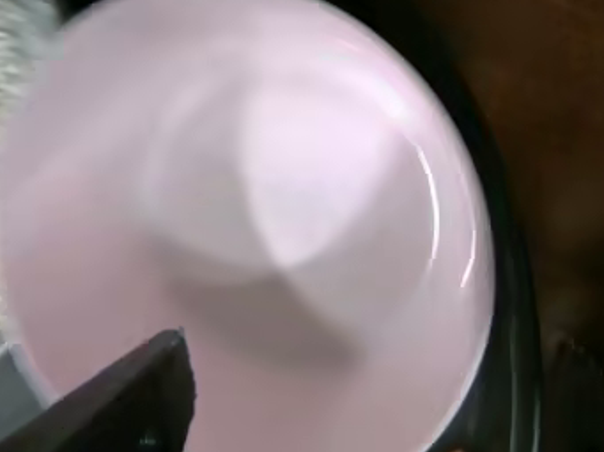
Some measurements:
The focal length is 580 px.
the white bowl at 252,204 z distance from camera (cm): 17.5
the white bowl at 252,204 offset left or right (cm): left: 3.6
